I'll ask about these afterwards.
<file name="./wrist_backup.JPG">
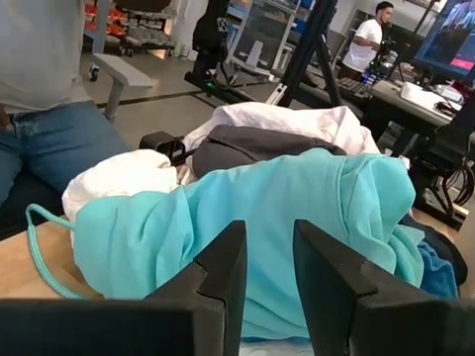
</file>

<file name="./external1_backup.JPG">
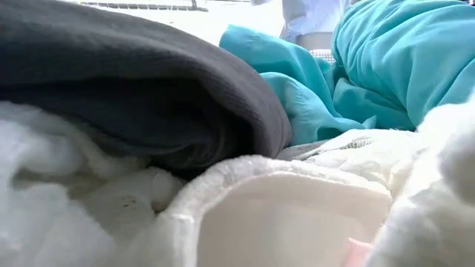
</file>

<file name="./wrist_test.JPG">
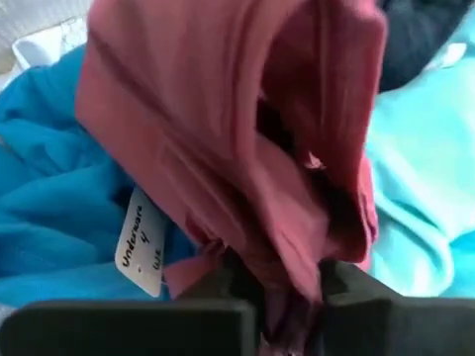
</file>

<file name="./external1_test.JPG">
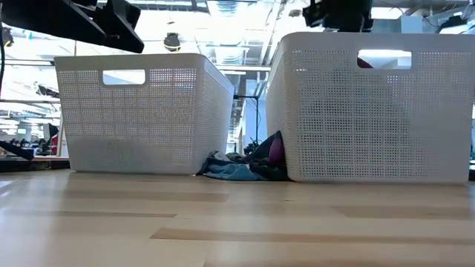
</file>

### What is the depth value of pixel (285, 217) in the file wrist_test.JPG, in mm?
81 mm

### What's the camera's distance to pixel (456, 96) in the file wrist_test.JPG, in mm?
177 mm

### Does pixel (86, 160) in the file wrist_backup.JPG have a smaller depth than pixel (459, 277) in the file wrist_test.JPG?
No

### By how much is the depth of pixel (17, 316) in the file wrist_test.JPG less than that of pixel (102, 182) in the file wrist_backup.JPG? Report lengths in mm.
299 mm

